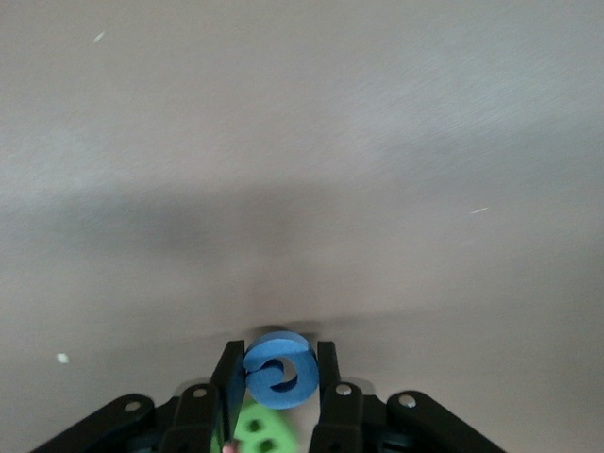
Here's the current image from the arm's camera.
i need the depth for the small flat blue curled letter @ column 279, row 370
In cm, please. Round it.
approx. 15 cm
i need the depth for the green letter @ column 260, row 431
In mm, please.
approx. 168 mm
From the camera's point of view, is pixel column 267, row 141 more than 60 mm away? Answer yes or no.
yes
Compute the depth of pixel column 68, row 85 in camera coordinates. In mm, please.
approx. 153 mm
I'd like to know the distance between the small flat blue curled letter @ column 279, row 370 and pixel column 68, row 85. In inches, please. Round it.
approx. 6 in
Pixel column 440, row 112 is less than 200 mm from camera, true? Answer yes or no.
yes
